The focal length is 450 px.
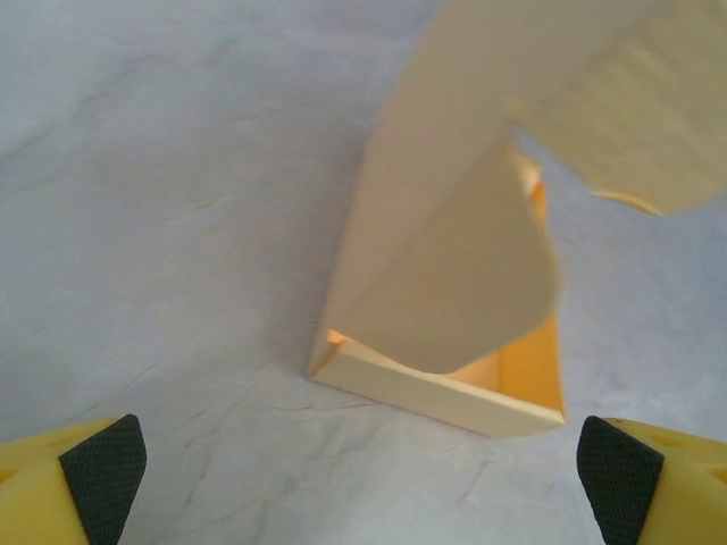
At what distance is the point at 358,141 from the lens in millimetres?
285

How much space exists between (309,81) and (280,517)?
10.05 inches

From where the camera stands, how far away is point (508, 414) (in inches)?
7.31

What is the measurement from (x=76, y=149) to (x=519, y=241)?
204 mm

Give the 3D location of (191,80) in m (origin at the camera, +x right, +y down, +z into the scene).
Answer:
(-0.095, -0.111, 0.254)

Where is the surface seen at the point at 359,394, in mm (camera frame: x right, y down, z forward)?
(1, 53, 197)

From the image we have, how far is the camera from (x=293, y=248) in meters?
0.23

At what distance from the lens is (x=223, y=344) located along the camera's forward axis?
0.612 ft

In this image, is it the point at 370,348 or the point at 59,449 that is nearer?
the point at 59,449

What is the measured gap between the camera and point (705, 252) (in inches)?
15.76

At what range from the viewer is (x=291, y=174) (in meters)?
0.25

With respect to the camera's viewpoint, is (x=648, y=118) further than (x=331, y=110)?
No

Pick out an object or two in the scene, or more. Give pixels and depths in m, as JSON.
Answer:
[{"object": "paper box", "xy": [437, 392], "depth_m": 0.179}]

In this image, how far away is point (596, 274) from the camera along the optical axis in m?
0.32

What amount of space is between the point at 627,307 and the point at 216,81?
0.31 metres

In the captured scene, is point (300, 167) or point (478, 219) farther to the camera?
point (300, 167)

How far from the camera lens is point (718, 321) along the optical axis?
1.146 feet

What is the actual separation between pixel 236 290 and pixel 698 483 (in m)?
0.17
